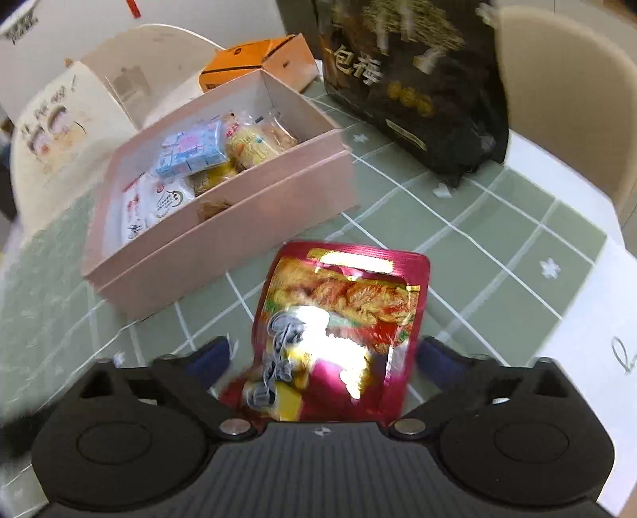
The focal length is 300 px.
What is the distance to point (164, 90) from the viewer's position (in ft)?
1.38

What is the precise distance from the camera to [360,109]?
25.2 cm

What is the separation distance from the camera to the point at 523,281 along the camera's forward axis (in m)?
0.15

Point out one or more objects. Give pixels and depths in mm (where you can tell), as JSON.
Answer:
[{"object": "black bag", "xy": [414, 88], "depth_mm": 175}, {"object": "pink box", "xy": [223, 223], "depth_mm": 170}, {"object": "red packet", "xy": [342, 331]}, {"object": "orange carton", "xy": [255, 60], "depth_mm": 284}]

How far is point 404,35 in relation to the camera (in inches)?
6.13

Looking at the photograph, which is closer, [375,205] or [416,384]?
[416,384]

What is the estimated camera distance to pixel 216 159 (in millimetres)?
206

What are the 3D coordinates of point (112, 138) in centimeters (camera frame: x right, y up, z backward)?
(-33.5, 21.1, -35.2)

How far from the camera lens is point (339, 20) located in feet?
0.69

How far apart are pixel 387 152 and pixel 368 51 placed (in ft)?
0.30

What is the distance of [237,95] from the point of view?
0.894 ft

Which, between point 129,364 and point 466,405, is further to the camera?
point 129,364

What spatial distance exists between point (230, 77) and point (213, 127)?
0.525ft

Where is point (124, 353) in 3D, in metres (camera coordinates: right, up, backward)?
(-0.151, -0.063, -0.184)

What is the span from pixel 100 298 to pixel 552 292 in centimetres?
35.7

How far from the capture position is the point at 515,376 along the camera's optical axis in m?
0.07

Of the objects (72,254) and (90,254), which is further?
(72,254)

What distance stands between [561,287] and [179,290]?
0.25 metres
